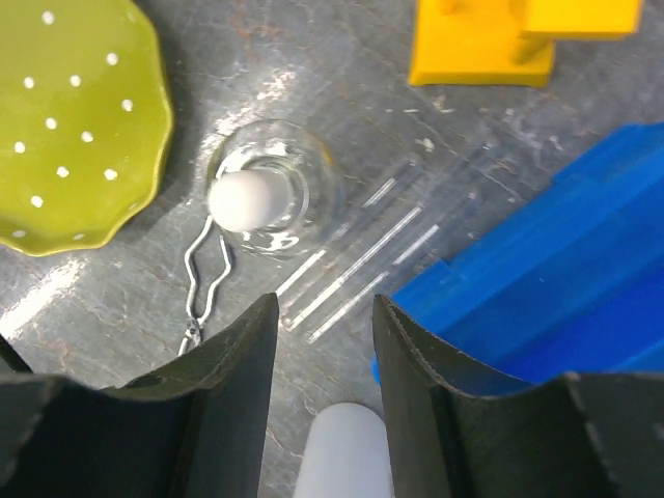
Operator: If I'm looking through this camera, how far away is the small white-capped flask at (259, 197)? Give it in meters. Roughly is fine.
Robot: 0.17
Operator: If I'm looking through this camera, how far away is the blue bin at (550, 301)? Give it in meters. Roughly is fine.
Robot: 0.26
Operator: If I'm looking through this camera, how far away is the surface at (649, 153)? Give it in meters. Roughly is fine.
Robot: 0.17
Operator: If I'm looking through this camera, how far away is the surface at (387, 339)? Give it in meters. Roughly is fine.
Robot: 0.11
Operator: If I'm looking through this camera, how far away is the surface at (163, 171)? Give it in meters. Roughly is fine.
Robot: 0.26
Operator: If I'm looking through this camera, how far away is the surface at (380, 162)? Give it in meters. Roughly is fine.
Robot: 0.26
